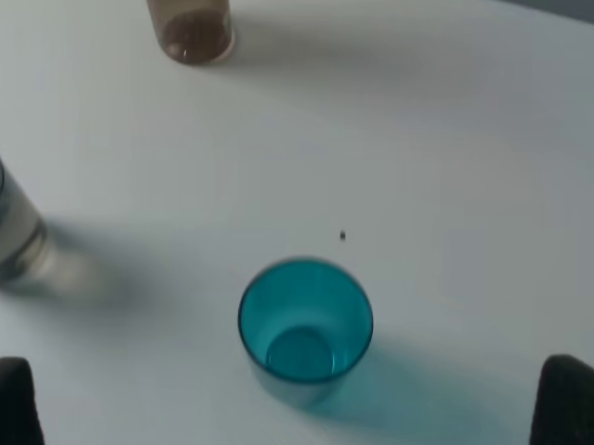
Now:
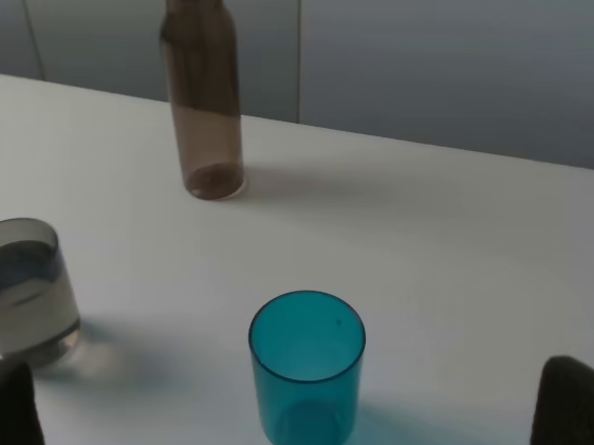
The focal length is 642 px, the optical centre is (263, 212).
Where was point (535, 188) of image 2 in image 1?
[582, 70]
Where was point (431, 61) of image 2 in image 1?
out of view
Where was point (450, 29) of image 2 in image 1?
out of view
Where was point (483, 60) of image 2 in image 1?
out of view
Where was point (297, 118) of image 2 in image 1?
out of view
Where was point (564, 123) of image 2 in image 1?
out of view
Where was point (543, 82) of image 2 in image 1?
out of view
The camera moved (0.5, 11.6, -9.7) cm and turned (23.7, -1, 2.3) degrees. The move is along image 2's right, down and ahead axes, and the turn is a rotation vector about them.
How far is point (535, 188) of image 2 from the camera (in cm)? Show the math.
Match in image 1: (582, 70)
Lens distortion: small
Corrected for the turn = (582, 70) rotated by (-23.7, 1, -2.3) degrees = (593, 326)
Disparity in y = 326 − 188 = 138 px
Pixels from centre = 326 − 212 = 114 px
Depth = (focal length × move down − pixels from centre × move ahead) / disparity = (642 × 11.6 − 114 × (-9.7)) / 138 = (7447.2 − (-1105.8)) / 138 = 8553 / 138 = 62.0 cm
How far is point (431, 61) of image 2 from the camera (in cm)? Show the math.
Match in image 1: out of view, so can't triangulate
Depth ≈ 74.2 cm
